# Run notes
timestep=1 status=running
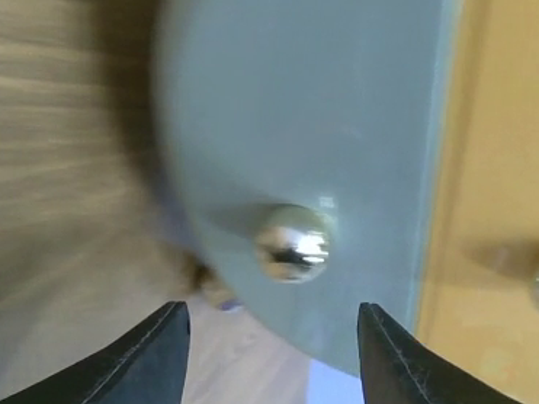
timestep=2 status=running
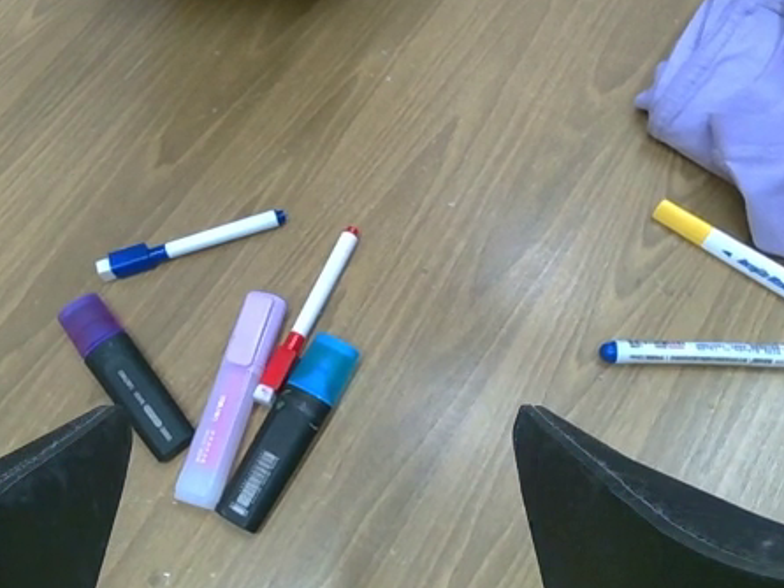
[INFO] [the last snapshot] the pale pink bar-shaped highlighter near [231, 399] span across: 2.3 centimetres
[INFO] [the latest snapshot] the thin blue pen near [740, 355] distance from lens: 33.8 centimetres
